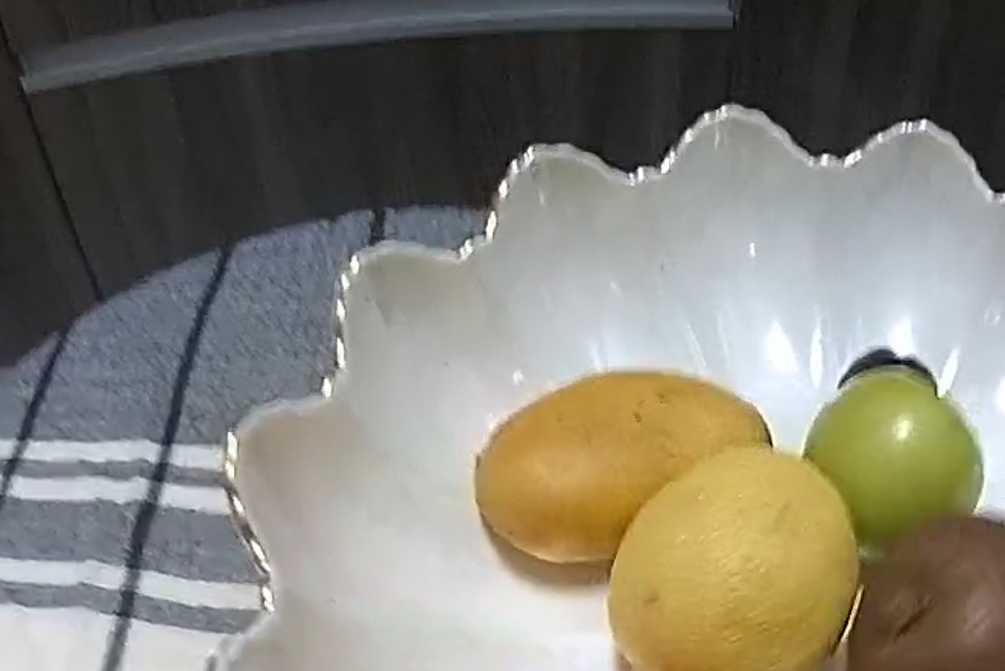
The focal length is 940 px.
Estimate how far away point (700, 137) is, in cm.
27.3
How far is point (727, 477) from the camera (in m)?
0.20
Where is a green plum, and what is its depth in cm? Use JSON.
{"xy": [893, 454], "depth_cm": 21.3}
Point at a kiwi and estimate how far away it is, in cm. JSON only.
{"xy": [973, 638], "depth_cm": 17.0}
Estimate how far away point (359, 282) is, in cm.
23.0
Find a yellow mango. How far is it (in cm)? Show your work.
Location: (611, 460)
Edges: (496, 539), (703, 380)
Apparent span = sqrt((703 - 496)^2 + (539 - 380)^2) = 261 px
Actual span: about 6.8 cm
Depth = focal length * actual span / apparent span = 940 * 6.8 / 261 = 24.5 cm
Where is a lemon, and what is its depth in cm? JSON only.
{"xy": [733, 586], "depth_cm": 18.3}
